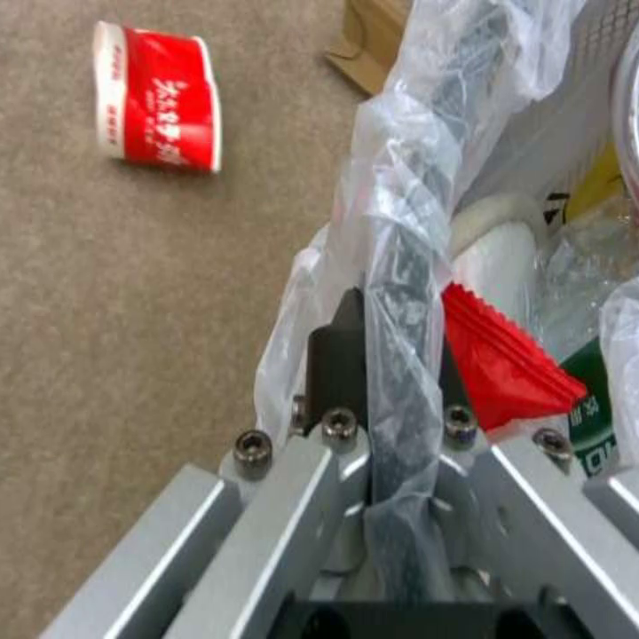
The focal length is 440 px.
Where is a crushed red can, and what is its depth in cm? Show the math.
Pixel: (157, 90)
Endpoints: (97, 96), (217, 96)
Apparent span = 217 − 97 = 120 px
Physical span ≈ 10.1 cm
Distance = focal length × physical span ÷ apparent span = 440 × 10.1 ÷ 120 = 37.0 cm
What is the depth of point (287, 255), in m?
0.421
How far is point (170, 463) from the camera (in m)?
0.336
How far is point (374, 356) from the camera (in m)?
0.099
